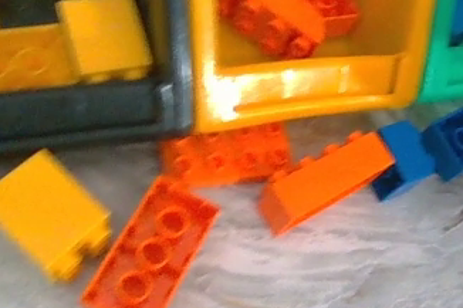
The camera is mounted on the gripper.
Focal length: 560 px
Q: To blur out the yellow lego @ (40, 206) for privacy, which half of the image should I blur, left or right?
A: left
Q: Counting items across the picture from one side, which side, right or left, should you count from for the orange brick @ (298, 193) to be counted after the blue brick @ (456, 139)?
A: right
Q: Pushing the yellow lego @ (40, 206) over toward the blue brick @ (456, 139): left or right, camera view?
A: right
